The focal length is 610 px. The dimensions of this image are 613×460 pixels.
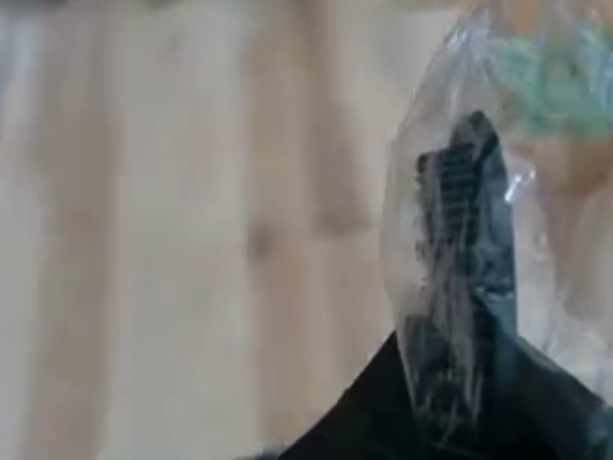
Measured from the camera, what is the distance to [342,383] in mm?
345

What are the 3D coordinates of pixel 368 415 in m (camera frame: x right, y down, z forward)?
(0.007, 0.021, 0.068)

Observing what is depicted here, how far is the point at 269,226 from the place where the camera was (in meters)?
0.403

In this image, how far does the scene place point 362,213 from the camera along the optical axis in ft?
1.295

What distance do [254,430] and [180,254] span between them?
0.125m

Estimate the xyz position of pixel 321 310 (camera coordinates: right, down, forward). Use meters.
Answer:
(0.010, 0.048, 0.368)

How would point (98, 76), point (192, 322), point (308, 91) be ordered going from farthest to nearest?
point (98, 76)
point (308, 91)
point (192, 322)

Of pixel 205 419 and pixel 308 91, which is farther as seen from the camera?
pixel 308 91

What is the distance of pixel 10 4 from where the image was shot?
55.0cm

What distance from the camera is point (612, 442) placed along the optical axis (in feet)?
0.193

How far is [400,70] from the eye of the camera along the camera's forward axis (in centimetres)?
44.5

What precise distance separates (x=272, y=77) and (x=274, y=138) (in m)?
0.056

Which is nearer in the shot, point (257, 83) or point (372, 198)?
point (372, 198)

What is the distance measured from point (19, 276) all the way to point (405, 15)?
329mm

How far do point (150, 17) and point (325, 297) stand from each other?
28.8cm

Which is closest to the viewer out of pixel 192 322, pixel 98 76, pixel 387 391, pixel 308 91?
pixel 387 391

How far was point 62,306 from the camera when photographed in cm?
40.1

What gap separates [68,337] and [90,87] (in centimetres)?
19.9

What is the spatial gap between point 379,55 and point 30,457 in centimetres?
34.3

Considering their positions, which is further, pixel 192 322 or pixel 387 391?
pixel 192 322

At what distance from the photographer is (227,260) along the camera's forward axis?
396mm

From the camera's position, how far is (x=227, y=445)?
13.41 inches

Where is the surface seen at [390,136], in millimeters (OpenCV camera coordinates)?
(59, -65, 419)
